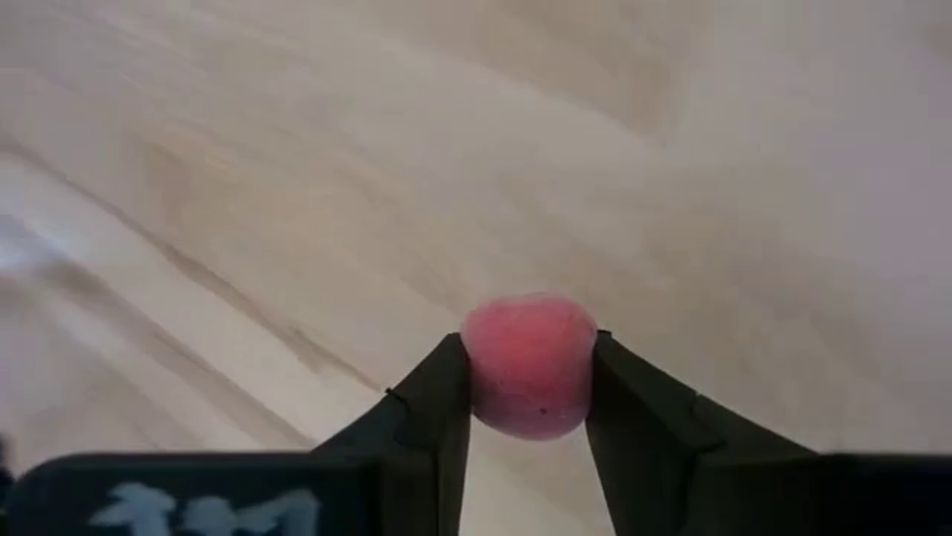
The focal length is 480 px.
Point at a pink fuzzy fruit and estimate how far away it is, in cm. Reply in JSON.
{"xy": [530, 332], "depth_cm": 9.1}
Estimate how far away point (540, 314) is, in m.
0.094
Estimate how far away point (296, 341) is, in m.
0.239
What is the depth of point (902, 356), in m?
0.145
